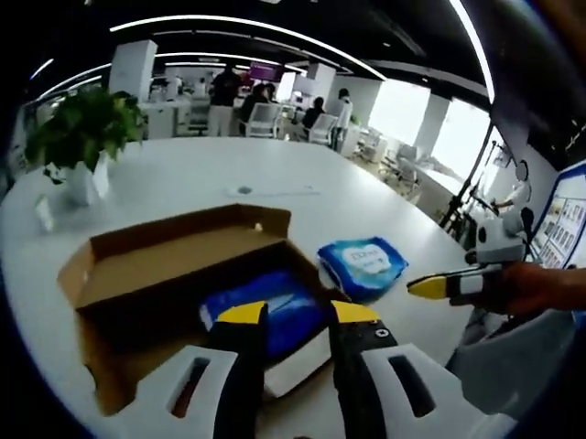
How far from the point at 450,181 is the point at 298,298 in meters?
3.11

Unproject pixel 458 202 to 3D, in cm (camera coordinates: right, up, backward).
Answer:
(79.8, 8.1, -73.3)

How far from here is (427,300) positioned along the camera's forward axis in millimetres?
321

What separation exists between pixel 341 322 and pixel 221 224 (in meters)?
0.30

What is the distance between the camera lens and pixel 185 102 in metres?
2.18

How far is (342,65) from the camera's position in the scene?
181.96 inches

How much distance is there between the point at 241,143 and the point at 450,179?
3.18m

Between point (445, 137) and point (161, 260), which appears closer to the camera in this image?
point (161, 260)

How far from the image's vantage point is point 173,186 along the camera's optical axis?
1.431 feet

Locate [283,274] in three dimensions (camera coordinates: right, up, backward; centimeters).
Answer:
(-2.1, -7.0, -23.6)

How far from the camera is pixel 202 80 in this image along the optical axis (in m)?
3.98

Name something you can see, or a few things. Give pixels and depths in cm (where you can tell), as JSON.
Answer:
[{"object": "brown cardboard shoe box", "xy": [165, 265]}, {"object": "thin strip", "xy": [275, 190], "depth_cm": 53.9}, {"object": "blue soft packet", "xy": [270, 311]}, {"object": "potted plant", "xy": [78, 137]}, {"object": "blue EDI wet-wipe pack", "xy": [366, 263], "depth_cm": 32.2}]

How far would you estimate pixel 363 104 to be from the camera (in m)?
4.97

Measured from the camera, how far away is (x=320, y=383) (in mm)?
174

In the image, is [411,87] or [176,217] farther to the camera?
[411,87]

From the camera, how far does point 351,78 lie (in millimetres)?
5067

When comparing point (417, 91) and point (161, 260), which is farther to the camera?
point (417, 91)

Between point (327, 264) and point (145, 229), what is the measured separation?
0.32 meters
